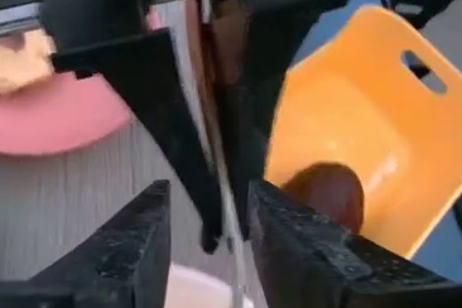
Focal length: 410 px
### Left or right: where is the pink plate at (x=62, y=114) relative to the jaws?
left

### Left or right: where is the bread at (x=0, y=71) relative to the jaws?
left

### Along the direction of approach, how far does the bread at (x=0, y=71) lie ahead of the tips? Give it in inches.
7.8 inches

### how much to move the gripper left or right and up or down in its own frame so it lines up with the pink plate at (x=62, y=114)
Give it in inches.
3.9 inches left, 1.5 inches down

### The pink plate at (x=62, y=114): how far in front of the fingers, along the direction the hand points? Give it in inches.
7.9 inches

